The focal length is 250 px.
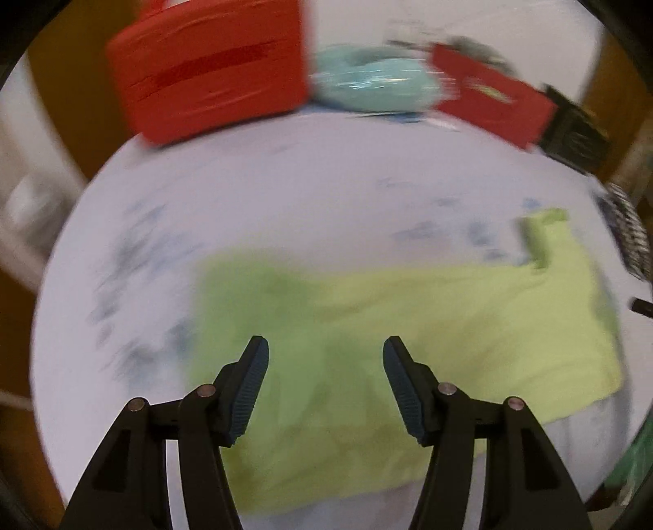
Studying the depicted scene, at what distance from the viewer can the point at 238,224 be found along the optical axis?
24.1cm

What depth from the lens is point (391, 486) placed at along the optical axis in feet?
0.444

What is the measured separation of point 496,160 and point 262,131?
391 millimetres

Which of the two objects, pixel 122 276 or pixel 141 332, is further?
pixel 122 276

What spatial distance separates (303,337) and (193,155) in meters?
0.304

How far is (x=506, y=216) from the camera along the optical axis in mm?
261

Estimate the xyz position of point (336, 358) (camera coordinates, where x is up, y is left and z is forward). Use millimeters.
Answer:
(-61, -9, 184)

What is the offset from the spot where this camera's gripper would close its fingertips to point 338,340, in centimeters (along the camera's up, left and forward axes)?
(-1.4, -1.1, 6.0)

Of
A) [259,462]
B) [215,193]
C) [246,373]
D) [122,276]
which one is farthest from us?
[215,193]

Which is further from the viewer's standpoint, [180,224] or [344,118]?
[344,118]

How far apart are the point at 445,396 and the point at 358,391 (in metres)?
0.109

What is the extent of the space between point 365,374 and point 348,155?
25.8cm

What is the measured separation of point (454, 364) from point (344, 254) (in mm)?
138

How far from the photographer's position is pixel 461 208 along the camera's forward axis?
0.854 feet

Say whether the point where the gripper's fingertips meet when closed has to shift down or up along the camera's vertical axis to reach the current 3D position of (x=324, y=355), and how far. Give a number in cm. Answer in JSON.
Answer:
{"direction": "down", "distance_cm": 2.4}

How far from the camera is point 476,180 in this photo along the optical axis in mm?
289

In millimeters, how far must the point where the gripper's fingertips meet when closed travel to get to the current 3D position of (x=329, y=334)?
63

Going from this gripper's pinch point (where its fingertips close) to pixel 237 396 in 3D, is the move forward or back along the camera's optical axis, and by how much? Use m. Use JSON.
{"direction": "back", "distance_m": 0.052}

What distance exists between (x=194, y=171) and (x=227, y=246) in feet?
0.486

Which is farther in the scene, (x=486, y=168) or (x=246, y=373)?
(x=486, y=168)

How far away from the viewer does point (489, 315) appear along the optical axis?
0.653 ft

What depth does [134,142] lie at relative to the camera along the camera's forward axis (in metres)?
0.336

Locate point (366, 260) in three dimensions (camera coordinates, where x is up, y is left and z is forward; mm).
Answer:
(16, -38, 225)

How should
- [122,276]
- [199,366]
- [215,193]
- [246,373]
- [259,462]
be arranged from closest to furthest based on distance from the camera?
[246,373], [259,462], [199,366], [122,276], [215,193]

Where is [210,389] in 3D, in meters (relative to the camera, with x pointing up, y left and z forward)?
(-0.040, 0.040, 0.077)

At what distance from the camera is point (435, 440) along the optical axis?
6.3cm

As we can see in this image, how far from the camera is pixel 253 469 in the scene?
0.459 ft
